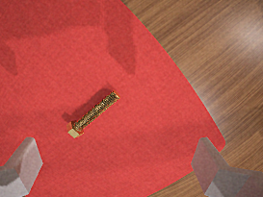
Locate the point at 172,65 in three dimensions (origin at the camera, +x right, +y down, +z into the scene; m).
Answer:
(0.038, -0.029, 0.145)

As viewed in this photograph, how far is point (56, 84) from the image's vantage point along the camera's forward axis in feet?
0.472

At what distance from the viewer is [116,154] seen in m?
0.181

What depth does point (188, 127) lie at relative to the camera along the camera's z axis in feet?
0.569

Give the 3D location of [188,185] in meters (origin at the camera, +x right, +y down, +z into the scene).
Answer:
(0.090, 0.134, 0.221)

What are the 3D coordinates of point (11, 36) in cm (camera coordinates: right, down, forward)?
(-11.4, -6.0, 12.1)

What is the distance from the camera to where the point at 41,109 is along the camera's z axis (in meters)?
0.153

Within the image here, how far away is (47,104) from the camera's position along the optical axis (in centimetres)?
15.1

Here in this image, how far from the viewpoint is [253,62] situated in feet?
0.494

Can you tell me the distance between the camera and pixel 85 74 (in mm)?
143

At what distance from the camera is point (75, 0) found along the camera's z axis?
0.116 metres

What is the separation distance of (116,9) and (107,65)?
50 millimetres

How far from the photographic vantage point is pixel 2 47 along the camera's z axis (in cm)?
12.4
